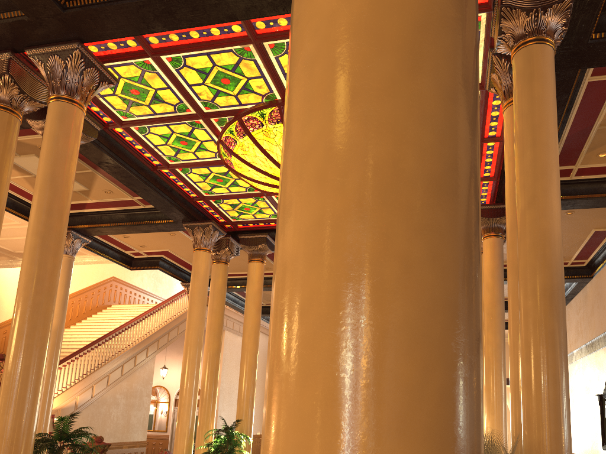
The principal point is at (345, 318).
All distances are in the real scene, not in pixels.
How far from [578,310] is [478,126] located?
15434 millimetres

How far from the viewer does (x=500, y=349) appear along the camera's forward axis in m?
8.62

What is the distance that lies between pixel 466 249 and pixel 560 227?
3.76 meters

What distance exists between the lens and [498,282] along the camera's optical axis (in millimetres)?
8832

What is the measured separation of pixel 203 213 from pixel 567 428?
8.49 metres

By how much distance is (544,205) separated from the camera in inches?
162

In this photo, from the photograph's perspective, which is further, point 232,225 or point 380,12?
point 232,225

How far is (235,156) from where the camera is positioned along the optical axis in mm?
7563

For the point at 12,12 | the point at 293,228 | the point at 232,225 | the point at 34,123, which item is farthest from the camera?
the point at 232,225

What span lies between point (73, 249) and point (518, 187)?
9.83 meters

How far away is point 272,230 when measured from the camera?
1121 centimetres

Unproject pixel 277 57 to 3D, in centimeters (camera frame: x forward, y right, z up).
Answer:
(590, -80, 300)

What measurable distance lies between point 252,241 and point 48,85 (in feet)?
18.0

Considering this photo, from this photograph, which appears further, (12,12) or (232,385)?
(232,385)

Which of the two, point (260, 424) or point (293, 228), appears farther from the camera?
point (260, 424)

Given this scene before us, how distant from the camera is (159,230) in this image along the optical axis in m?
10.7

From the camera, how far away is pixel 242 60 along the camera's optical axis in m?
5.96

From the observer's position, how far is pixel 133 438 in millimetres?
15356

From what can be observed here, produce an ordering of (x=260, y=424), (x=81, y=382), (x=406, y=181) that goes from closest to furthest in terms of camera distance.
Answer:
(x=406, y=181) < (x=81, y=382) < (x=260, y=424)

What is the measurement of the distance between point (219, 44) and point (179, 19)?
0.72 m

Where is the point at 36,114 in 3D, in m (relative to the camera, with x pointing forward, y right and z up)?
(6.35, -3.82, 2.52)

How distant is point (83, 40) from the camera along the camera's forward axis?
209 inches

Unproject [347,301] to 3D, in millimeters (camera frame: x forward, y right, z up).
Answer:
(708, 5, 23)
